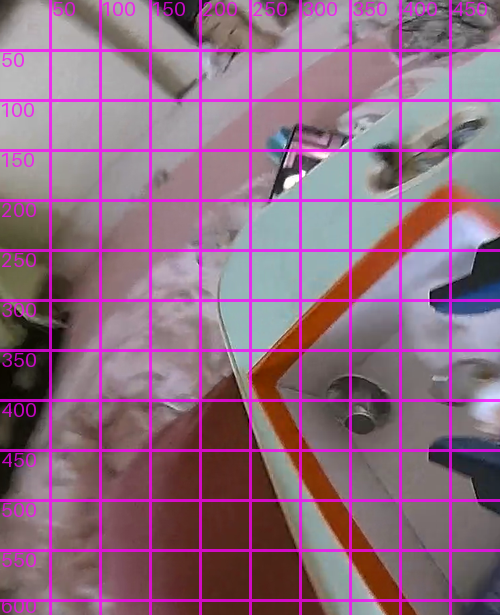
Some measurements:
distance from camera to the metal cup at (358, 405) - 20.7 cm
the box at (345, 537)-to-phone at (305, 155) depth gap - 38.1 cm
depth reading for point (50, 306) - 99.4 cm
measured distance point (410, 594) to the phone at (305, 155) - 50.3 cm
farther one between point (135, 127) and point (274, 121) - Point (135, 127)
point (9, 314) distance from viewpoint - 87.9 cm
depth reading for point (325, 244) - 27.2 cm
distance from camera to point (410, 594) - 12.6 cm
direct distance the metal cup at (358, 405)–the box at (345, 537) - 8.3 cm
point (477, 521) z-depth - 15.0 cm
